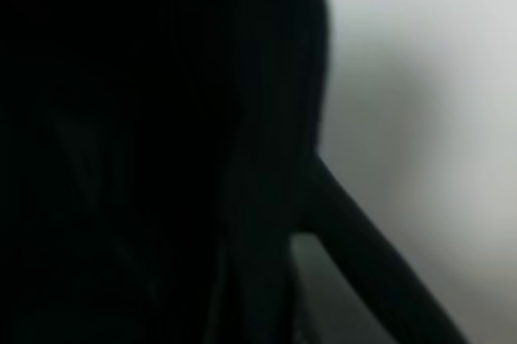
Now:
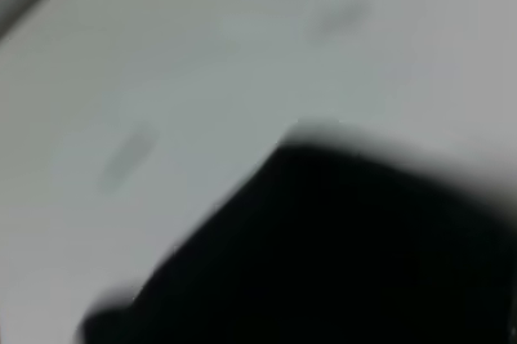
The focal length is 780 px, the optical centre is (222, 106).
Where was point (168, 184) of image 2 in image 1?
out of view
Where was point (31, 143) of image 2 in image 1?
out of view
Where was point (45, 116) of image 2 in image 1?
out of view
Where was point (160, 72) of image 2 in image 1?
out of view
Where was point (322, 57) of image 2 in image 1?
out of view
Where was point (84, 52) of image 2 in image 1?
out of view
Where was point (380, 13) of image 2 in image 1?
out of view
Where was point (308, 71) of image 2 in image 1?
out of view
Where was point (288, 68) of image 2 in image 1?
out of view
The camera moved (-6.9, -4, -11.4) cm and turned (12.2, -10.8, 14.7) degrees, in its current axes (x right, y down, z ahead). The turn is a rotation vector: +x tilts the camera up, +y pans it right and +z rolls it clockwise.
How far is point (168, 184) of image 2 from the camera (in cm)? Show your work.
Match in image 1: out of view, so can't triangulate
Estimated depth: about 36.4 cm
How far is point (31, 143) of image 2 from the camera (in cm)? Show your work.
Match in image 1: out of view, so can't triangulate
Estimated depth: about 39.6 cm
